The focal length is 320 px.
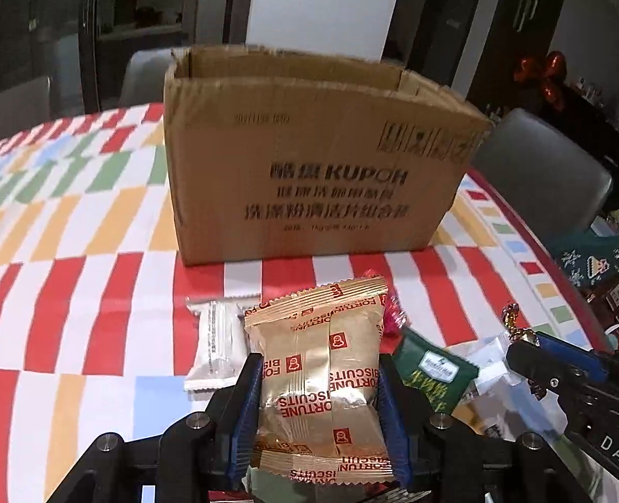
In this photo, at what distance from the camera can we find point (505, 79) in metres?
1.92

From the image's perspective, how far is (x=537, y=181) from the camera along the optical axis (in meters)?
0.62

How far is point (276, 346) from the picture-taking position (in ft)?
0.40

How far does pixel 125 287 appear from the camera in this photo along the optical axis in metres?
0.22

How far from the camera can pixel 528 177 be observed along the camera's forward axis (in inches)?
25.39

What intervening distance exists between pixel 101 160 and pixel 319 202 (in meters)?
0.34

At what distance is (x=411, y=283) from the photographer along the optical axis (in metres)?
0.27

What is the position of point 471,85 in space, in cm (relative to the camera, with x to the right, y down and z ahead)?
(125.4, -135.0, 200.3)

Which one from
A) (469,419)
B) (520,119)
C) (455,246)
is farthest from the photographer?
(520,119)

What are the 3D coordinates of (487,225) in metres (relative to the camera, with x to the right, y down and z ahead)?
(0.236, -0.040, 0.372)

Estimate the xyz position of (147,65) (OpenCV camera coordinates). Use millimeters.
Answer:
(-376, -444, 572)

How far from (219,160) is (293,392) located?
5.66 inches

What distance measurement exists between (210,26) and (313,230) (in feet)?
4.64

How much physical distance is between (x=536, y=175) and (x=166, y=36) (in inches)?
127.70

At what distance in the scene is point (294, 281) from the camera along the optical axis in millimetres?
251

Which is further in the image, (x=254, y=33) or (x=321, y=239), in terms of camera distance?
(x=254, y=33)

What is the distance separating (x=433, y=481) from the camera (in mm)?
57

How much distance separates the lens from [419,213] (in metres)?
0.26

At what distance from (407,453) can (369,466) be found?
34 millimetres

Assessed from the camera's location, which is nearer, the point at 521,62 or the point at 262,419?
the point at 262,419

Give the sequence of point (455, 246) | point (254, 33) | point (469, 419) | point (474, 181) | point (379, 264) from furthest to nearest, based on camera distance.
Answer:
1. point (254, 33)
2. point (474, 181)
3. point (455, 246)
4. point (379, 264)
5. point (469, 419)

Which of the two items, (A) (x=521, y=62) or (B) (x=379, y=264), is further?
(A) (x=521, y=62)

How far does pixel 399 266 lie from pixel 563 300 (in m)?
0.23
